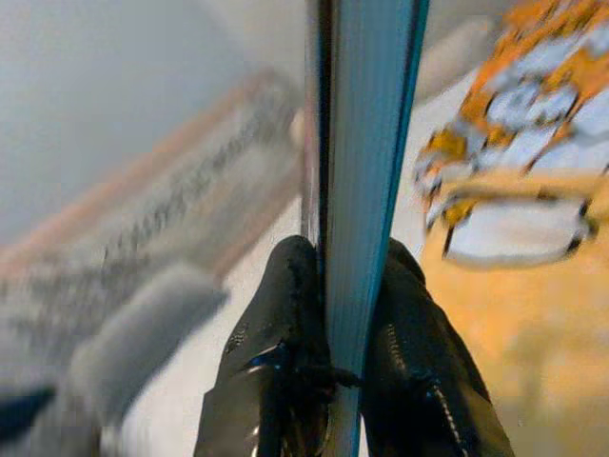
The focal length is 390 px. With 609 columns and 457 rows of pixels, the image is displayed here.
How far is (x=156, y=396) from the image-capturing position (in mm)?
811

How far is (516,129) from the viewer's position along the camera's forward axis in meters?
0.540

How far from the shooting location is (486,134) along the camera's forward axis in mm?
601

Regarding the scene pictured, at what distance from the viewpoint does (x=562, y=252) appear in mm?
263

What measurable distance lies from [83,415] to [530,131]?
3.402ft

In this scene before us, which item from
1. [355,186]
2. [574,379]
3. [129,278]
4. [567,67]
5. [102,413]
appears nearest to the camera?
[355,186]

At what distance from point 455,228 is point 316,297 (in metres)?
0.337

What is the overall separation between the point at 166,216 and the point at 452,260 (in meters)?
1.037

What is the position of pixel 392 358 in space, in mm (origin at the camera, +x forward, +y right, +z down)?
(61, 15, 21)

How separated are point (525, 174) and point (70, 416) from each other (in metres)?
1.002

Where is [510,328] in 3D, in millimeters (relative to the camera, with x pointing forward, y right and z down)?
(253, 141, 68)

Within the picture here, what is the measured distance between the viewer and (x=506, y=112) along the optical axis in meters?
0.609

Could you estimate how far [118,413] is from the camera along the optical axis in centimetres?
86.2

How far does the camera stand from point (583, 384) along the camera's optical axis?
0.210m

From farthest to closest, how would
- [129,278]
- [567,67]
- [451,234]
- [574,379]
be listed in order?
1. [129,278]
2. [567,67]
3. [451,234]
4. [574,379]

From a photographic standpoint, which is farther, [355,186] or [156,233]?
[156,233]

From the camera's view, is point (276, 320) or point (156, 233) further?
point (156, 233)

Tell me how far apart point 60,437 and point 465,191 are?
941 millimetres

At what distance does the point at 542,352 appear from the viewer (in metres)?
0.231

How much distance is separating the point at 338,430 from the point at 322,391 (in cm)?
2.1

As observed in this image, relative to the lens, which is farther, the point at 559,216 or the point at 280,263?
the point at 559,216

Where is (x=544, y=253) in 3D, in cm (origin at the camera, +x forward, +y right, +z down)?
(27.3, 17.7, 1.9)

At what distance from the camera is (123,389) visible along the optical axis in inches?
34.19
